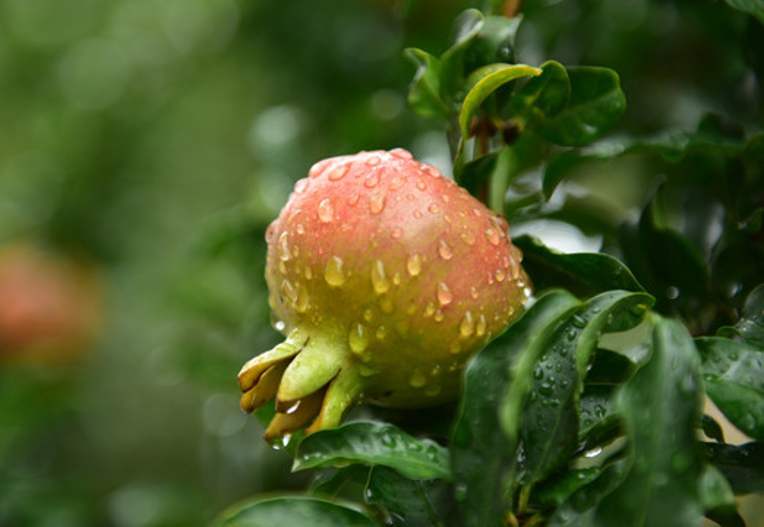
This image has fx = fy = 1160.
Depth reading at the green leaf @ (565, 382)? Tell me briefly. 0.267 metres from the camera.
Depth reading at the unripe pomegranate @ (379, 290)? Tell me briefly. 0.274 metres from the camera.
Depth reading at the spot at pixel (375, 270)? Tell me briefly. 0.274 metres from the camera.
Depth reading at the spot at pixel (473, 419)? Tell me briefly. 0.254 metres from the camera.
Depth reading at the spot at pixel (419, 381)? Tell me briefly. 0.284 metres from the camera.
